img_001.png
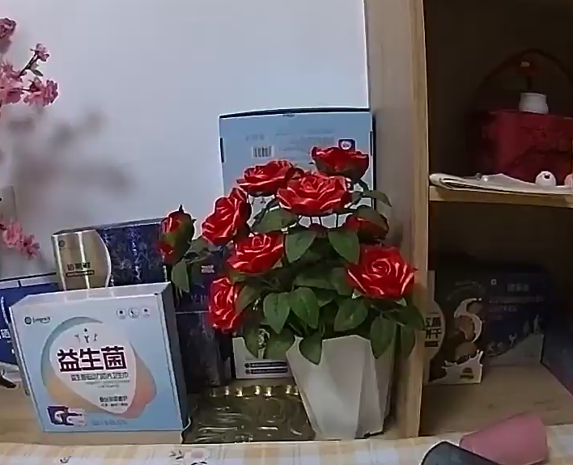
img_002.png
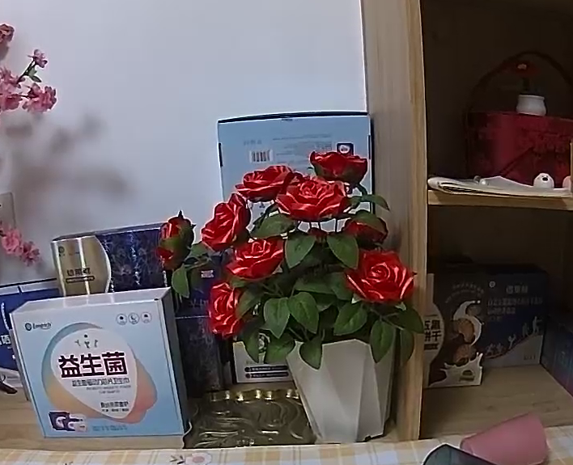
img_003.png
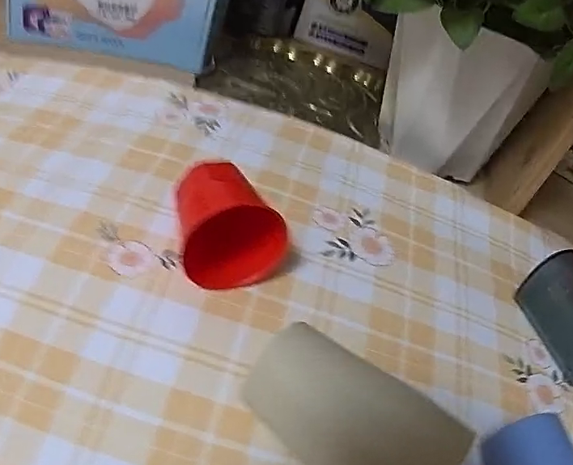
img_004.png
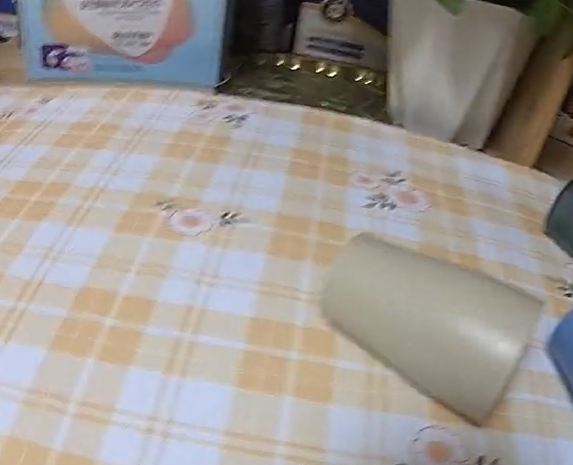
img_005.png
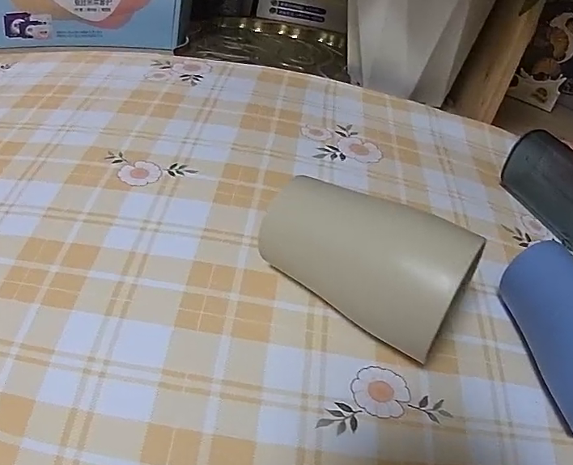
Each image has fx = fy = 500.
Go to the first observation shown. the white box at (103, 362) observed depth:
29.2in
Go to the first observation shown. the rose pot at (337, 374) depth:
25.9in
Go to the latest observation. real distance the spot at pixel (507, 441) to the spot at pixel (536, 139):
10.5in
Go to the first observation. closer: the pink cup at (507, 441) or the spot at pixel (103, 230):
the pink cup at (507, 441)
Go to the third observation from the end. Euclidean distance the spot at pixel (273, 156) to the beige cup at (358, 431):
10.8in
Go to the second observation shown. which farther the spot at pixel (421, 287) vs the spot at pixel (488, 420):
the spot at pixel (488, 420)
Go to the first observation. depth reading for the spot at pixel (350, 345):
25.1in
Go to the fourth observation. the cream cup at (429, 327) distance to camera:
8.9in
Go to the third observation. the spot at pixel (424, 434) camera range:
7.8in
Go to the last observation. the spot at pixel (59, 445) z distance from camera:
7.4in
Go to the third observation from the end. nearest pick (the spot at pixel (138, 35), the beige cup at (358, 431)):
the beige cup at (358, 431)
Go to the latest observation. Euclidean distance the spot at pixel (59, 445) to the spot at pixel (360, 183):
10.8in
